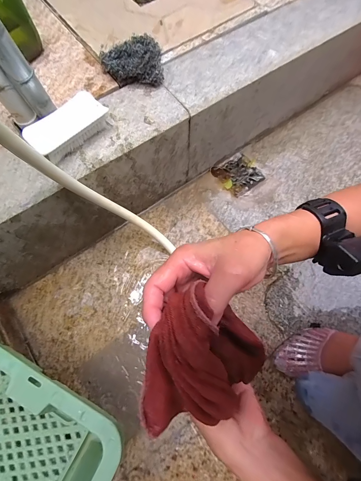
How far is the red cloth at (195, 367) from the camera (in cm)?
20.4
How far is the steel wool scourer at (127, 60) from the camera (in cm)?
41.4
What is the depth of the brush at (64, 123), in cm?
37.3
